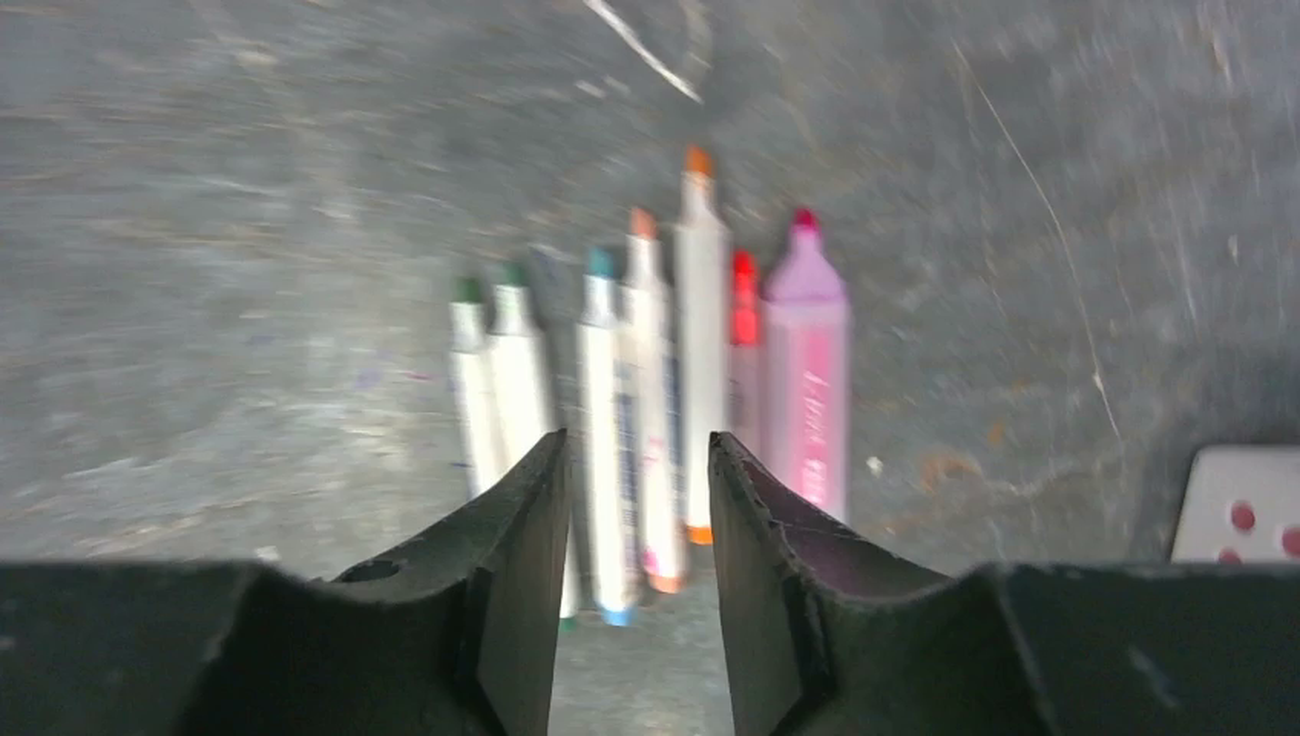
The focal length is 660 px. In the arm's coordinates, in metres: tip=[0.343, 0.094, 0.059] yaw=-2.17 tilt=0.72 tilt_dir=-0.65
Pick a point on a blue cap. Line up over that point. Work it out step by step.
Blue cap: at (615, 617)
Where the gripper would land: (635, 402)
Error right in the image ≈ -0.006 m
Error up in the image ≈ -0.069 m
Image right, in the arm's axes = (cos(yaw), sin(yaw)) = (cos(-2.17), sin(-2.17)) = (-0.564, -0.826)
Image up, in the arm's axes = (-sin(yaw), cos(yaw)) = (0.826, -0.564)
Move = error right * image right + error up * image up = -0.006 * (-0.564, -0.826) + (-0.069) * (0.826, -0.564) = (-0.054, 0.044) m
Goal = tip + move = (0.343, 0.094) + (-0.054, 0.044) = (0.289, 0.138) m
Distance to move = sqrt((-0.054)^2 + 0.044^2) = 0.070 m
Lined up before the move (within 0.02 m)? 0.070 >= 0.02, so no
